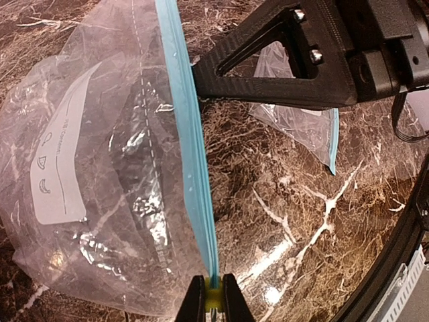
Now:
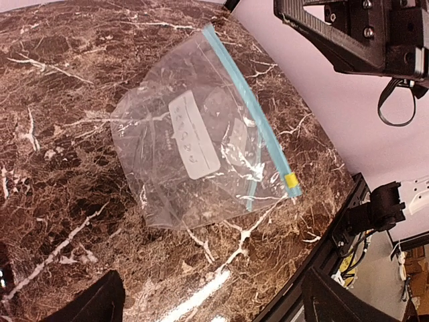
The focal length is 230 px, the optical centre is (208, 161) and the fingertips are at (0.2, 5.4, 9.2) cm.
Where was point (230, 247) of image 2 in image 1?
[315, 223]
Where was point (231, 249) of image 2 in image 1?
[315, 225]
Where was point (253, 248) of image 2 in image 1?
[339, 222]
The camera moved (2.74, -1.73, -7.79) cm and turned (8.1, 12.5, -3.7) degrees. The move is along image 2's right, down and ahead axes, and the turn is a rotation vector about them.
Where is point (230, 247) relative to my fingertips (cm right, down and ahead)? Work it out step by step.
Same point in image 1: (315, 223)
Lens distortion: too large to triangulate
Estimated depth ≈ 30.6 cm
Right of the camera ≈ 3.1 cm
Down from the camera ≈ 12.0 cm
From the fingertips = (right, down, depth) − fingertips = (3.1, 12.0, 30.6) − (0.2, 5.4, 9.2) = (2.9, 6.6, 21.4) cm
Is that point where the fingertips would close? no
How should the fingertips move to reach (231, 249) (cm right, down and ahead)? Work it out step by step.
Same point in image 1: (315, 225)
Lens distortion: too large to triangulate
Estimated depth ≈ 30.6 cm
Right of the camera ≈ 3.2 cm
Down from the camera ≈ 12.2 cm
From the fingertips = (right, down, depth) − fingertips = (3.2, 12.2, 30.6) − (0.2, 5.4, 9.2) = (3.0, 6.8, 21.4) cm
Is that point where the fingertips would close? no
